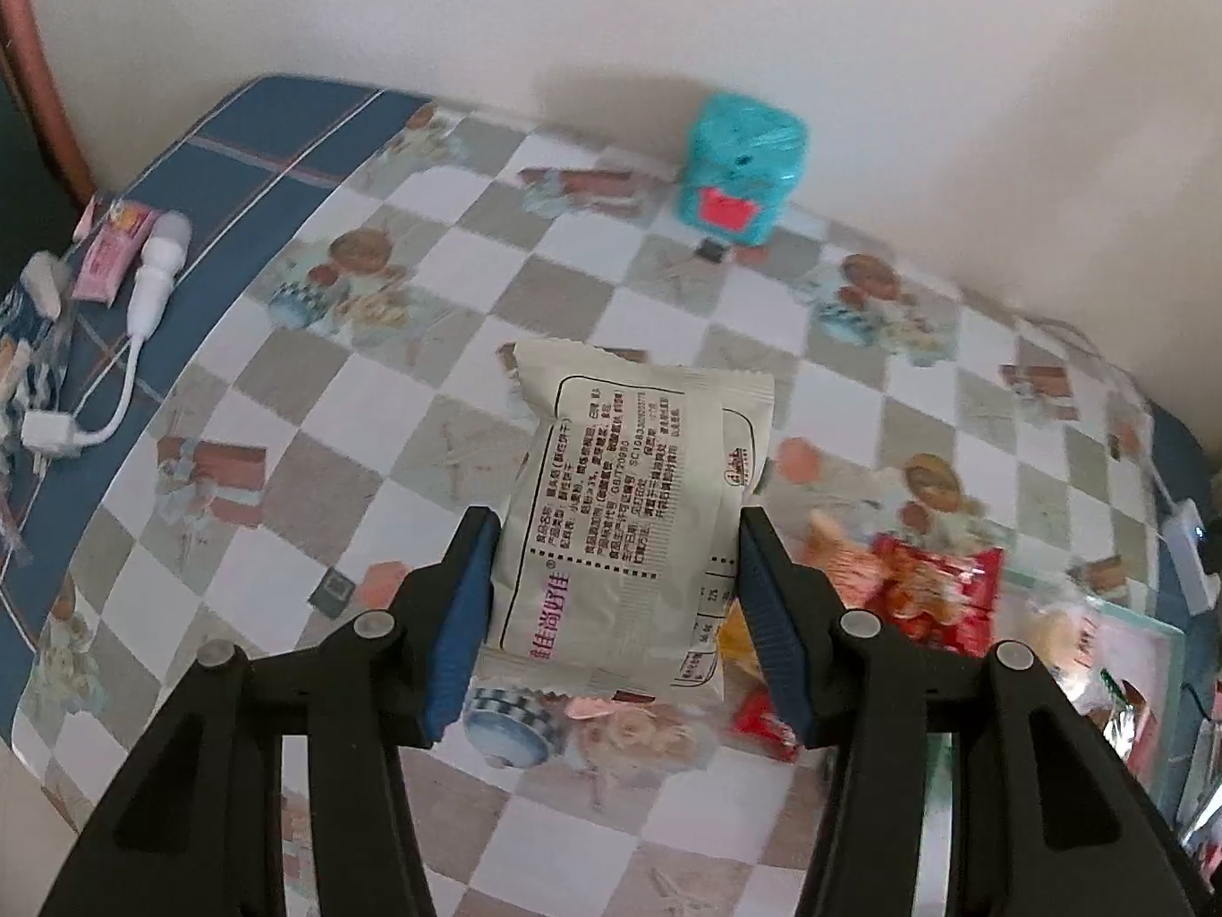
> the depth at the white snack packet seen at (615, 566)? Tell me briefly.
Looking through the camera, the white snack packet seen at (615, 566) is about 11 cm away.
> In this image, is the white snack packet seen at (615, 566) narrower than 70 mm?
yes
